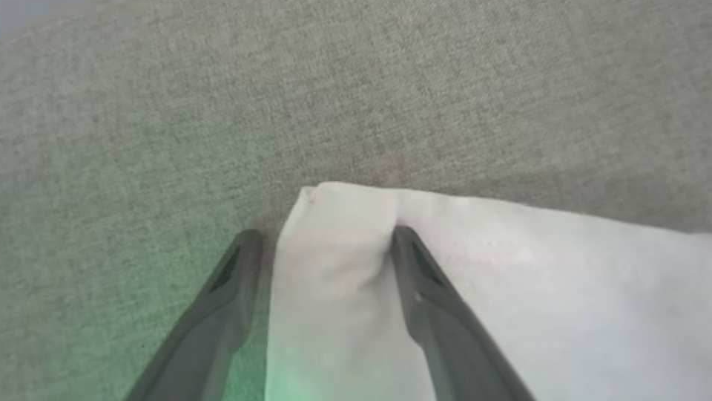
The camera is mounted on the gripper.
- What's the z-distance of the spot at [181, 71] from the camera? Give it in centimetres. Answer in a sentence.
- The estimated depth of the spot at [181, 71] from the camera is 10.3 cm.
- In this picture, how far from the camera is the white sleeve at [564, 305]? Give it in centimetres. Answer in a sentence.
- The distance from the camera to the white sleeve at [564, 305] is 10.0 cm.
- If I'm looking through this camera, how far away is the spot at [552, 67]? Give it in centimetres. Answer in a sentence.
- The spot at [552, 67] appears at a camera distance of 10.6 cm.
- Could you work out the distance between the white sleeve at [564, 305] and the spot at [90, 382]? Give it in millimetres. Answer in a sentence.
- The vector from the white sleeve at [564, 305] to the spot at [90, 382] has a length of 128 mm.
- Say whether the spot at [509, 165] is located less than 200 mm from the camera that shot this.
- yes
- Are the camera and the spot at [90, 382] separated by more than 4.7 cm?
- yes
